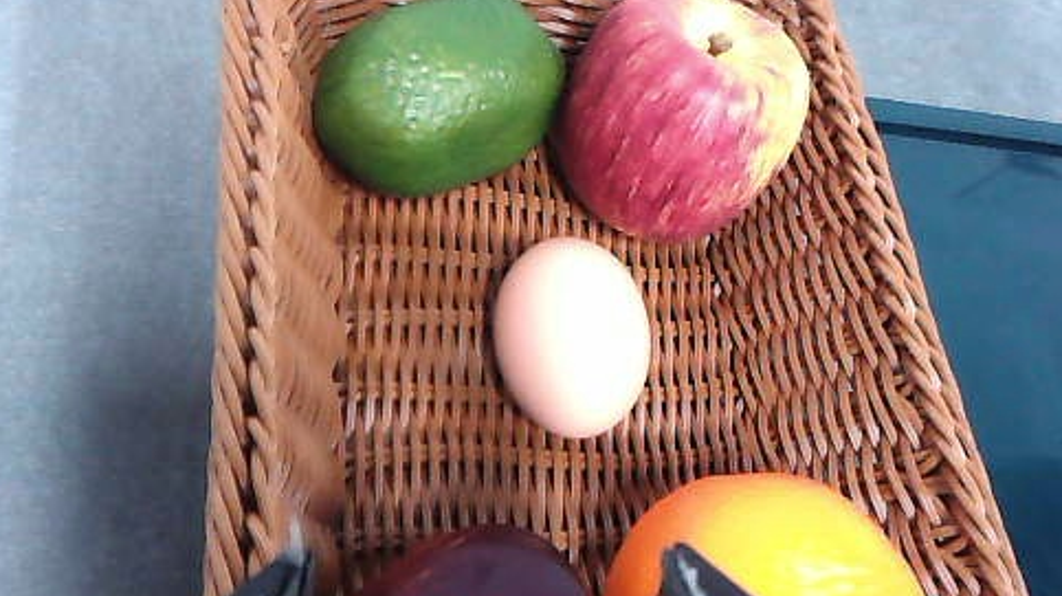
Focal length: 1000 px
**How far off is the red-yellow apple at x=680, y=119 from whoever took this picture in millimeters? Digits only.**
280

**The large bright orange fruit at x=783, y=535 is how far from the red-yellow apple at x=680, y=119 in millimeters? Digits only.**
118

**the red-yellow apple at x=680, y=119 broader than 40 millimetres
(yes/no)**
Yes.

